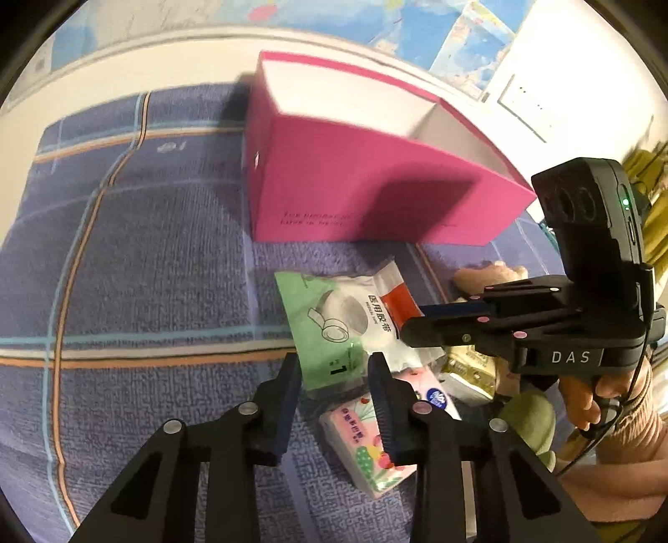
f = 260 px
What's the range from the camera to the mat at (125, 271)?
A. 5.4 inches
B. 8.1 inches
A
How much farther into the scene does point (304, 235) lie than the green plush toy at (530, 417)?
A. 1.8 inches
B. 4.7 inches
C. 2.9 inches
D. 1.1 inches
C
What's the depth to the floral tissue pack at (366, 447)?
A. 4.3 inches
B. 8.5 inches
A
Say which is nearer to the lens: the open pink box at (375, 184) or point (527, 346).
A. the open pink box at (375, 184)
B. point (527, 346)
B
